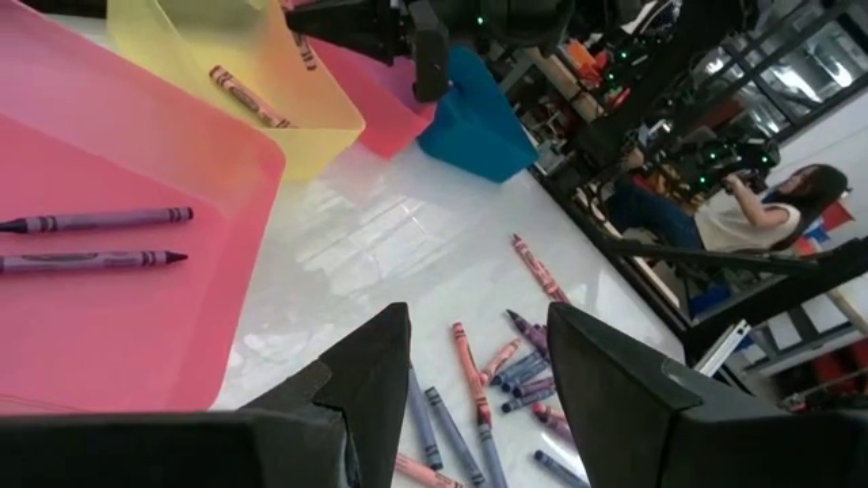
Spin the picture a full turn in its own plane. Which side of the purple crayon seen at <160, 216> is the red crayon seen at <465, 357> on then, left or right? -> right
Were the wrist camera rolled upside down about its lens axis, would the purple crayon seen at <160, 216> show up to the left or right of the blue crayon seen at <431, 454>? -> right
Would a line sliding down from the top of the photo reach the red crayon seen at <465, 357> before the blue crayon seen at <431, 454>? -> yes
